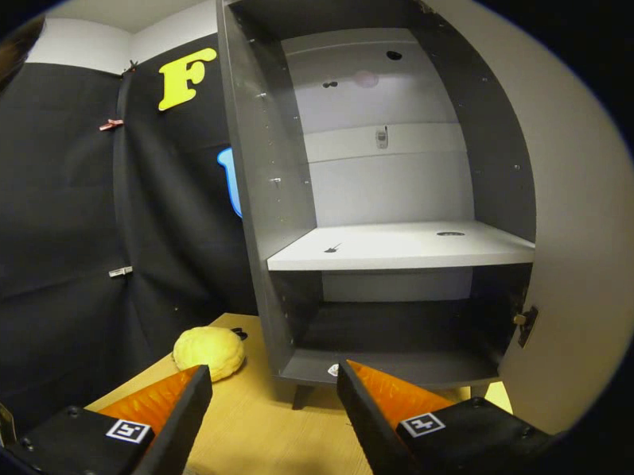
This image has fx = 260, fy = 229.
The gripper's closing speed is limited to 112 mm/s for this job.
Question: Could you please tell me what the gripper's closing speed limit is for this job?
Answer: 112 mm/s

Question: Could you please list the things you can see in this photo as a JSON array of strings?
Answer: ["grey cabinet with an open door", "white shelf", "wooden table", "yellow rounded object", "black curtain", "clips on the curtain", "yellow letter F", "blue letter-like shape", "two orange and black gripper fingers with square markers"]

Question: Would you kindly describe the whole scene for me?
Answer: An open, mostly empty grey cabinet with a white shelf stands on a light wooden table, with a rounded yellow object to its left. Black fabric hangs behind it, with a yellow letter F and a blue shape on it. Two orange and black gripper fingers reach in from the bottom of the view.

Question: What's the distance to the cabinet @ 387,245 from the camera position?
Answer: 333 mm.

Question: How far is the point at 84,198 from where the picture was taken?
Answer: 636 mm.

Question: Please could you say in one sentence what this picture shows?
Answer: A gripper with orange fingers faces an open grey cabinet on a wooden table, beside a rounded yellow object and a black fabric backdrop.

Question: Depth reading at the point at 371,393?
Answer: 100 mm.

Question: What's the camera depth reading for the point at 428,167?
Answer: 481 mm.

